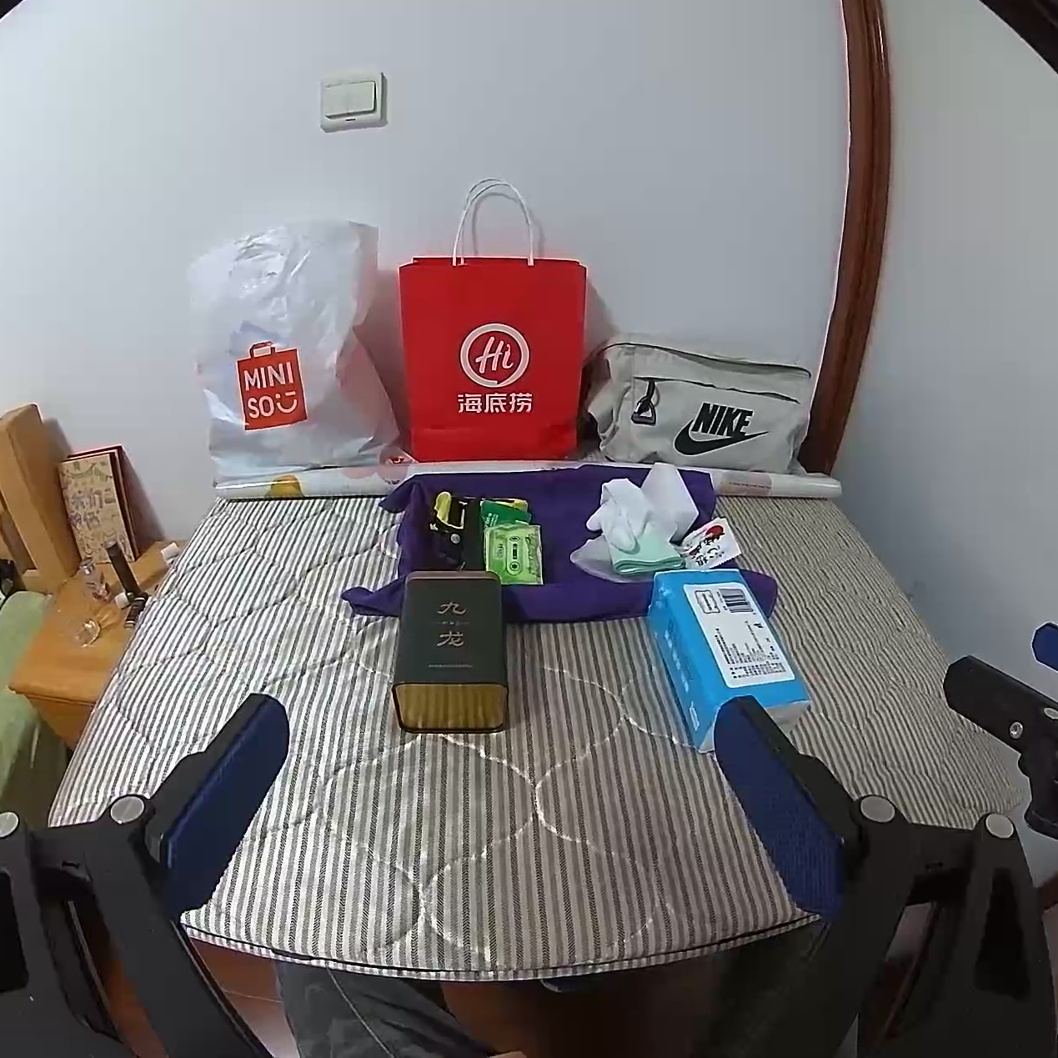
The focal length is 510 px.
Where is the blue tissue pack relative to the red paper bag at column 494, row 365 in the image, left or right?
Answer:
right
What is the camera-frame offset (left/right, up/down, forward/back) of the white MINISO bag at column 284, row 365 relative to the blue tissue pack at column 719, row 654? [centimetres] Use signs: + is right and up and forward.
Answer:
(-42.0, 29.6, 16.9)
Measured from the camera, is the white MINISO bag at column 284, row 365 closer or farther than the dark tin box at column 451, row 650?
Answer:
farther
Is the purple cloth at column 578, row 596 positioned on the right or on the left of the white MINISO bag at column 284, row 365, as seen in the image?
Answer:
right
